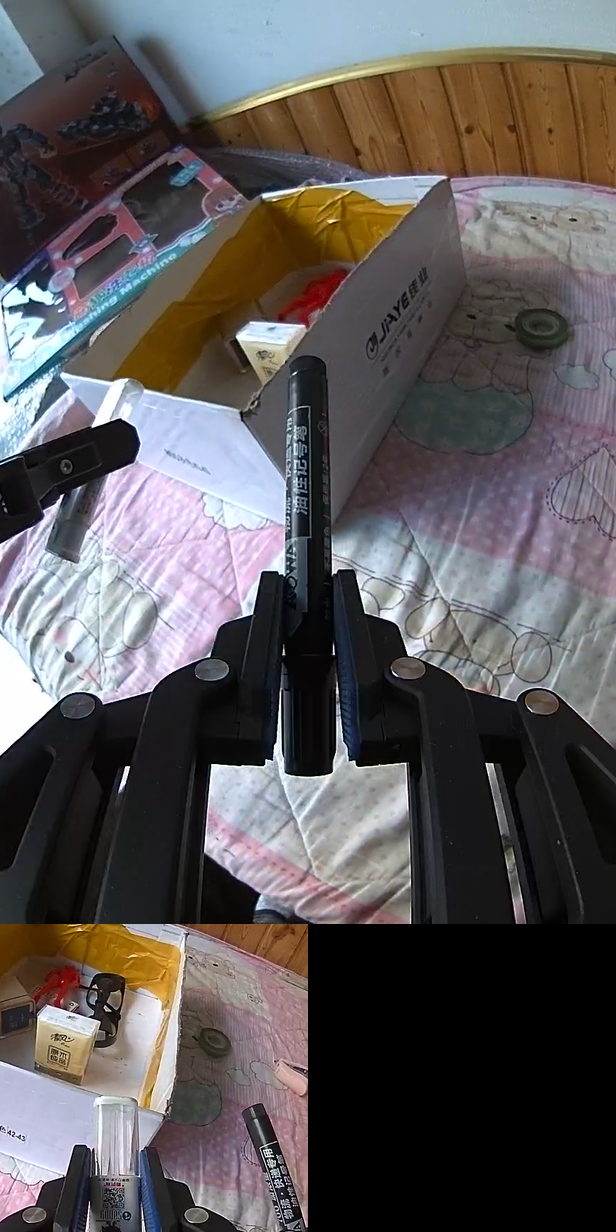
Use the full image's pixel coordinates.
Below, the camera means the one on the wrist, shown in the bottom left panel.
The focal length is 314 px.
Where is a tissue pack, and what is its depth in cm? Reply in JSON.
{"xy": [65, 1046], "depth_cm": 28.9}
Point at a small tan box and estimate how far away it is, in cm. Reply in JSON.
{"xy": [8, 1009], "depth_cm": 32.2}
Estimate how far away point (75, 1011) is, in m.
0.390
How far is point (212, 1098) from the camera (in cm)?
35.9
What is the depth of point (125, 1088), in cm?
34.0
